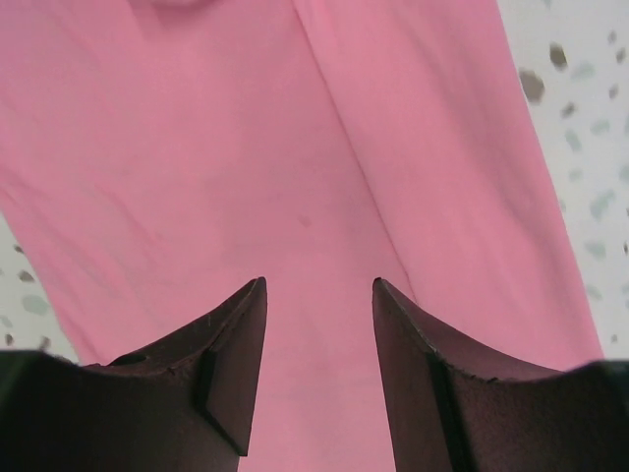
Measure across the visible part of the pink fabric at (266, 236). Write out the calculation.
True span ~ 37.5 cm
Endpoints: (18, 236), (565, 236)
Span in the image = 565 - 18 = 547 px
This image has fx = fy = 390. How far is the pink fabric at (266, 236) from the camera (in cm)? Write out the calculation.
Distance = focal length * true span / span in the image = 390 * 37.5 / 547 = 26.7 cm
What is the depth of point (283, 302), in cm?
27.3
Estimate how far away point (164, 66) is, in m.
0.238
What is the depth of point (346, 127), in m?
0.240
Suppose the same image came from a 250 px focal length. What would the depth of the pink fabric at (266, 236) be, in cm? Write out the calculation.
Distance = focal length * true span / span in the image = 250 * 37.5 / 547 = 17.1 cm
